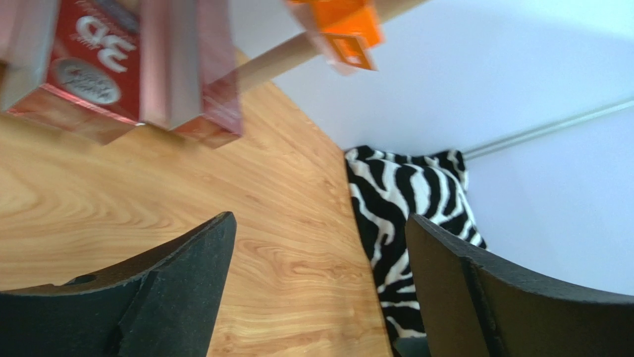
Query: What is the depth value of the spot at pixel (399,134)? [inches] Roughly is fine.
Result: 33 in
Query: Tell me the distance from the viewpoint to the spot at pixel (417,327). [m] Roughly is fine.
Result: 0.69 m
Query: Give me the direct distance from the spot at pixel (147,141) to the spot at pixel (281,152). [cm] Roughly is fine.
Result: 26 cm
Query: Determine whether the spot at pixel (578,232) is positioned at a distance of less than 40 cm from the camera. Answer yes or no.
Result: no
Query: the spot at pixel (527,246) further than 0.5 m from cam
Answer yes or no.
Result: yes
